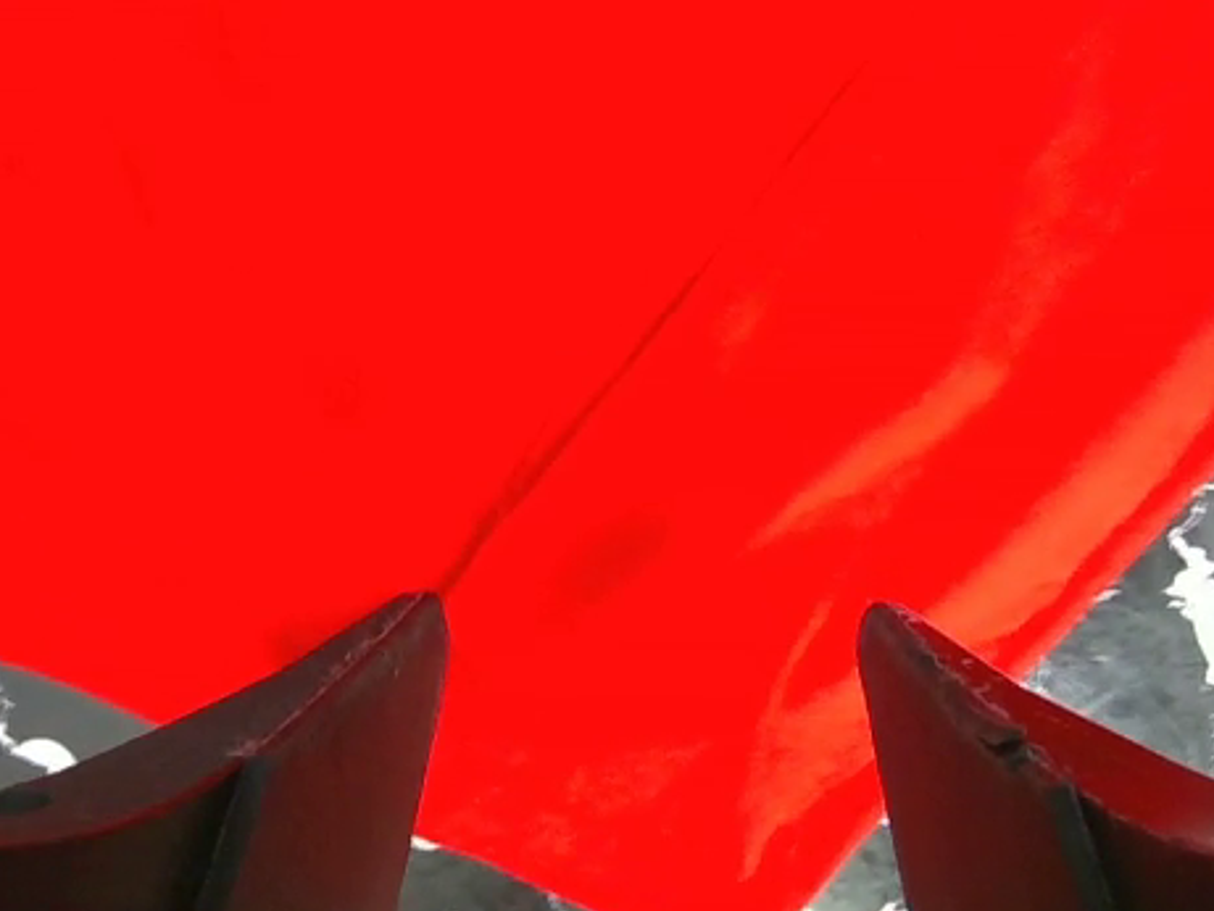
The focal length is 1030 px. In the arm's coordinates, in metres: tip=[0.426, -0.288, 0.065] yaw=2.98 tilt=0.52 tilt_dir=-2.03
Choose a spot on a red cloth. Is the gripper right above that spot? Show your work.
Red cloth: pixel (675, 256)
Going straight down, the gripper lands at: (612, 502)
Gap right in the image ~ 0.011 m
Gap up in the image ~ 0.045 m
Image right, in the arm's axes = (cos(yaw), sin(yaw)) = (cos(2.98), sin(2.98)) = (-0.987, 0.161)
Image up, in the arm's axes = (-sin(yaw), cos(yaw)) = (-0.161, -0.987)
Move = gap right * image right + gap up * image up = 0.011 * (-0.987, 0.161) + 0.045 * (-0.161, -0.987) = (-0.018, -0.043) m
Goal = tip + move = (0.426, -0.288) + (-0.018, -0.043) = (0.408, -0.331) m
Distance to move = sqrt((-0.018)**2 + (-0.043)**2) = 0.047 m
Lined up (within 0.02 m)? 0.047 >= 0.02, so no
